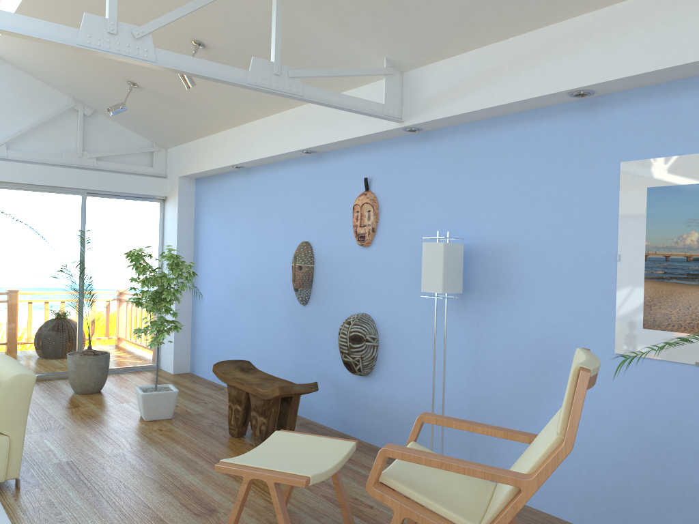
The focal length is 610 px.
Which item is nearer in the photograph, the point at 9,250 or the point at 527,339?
the point at 527,339

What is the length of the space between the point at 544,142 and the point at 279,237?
2745 mm

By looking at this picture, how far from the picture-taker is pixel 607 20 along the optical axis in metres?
2.83

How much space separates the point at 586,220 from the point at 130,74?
4.09 m

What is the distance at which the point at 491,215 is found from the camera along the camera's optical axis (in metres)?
3.58

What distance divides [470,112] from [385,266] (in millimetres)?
1286

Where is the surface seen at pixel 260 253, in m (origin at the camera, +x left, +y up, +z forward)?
(0.84, 0.08, 5.69)

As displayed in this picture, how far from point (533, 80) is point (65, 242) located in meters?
5.14

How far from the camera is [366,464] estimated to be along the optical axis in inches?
155

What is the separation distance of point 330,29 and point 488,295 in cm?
188

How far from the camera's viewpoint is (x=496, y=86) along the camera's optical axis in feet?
10.9

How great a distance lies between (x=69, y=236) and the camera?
6389 mm

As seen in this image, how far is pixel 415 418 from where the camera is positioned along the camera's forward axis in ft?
13.3

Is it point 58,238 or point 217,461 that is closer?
point 217,461

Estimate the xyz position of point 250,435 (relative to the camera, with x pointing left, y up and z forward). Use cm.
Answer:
(73, -129, 451)

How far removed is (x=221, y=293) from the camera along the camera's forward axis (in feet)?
20.6

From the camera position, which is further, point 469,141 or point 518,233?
point 469,141

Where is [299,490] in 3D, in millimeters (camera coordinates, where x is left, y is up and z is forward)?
(287, -1311, 3466)

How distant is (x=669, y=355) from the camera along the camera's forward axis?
277 cm

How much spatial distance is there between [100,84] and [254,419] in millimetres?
3618

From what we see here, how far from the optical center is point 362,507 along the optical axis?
10.7ft

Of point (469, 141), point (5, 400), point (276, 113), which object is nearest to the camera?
point (5, 400)

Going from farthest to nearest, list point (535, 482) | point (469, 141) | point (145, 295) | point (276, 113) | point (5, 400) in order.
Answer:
1. point (276, 113)
2. point (145, 295)
3. point (469, 141)
4. point (5, 400)
5. point (535, 482)
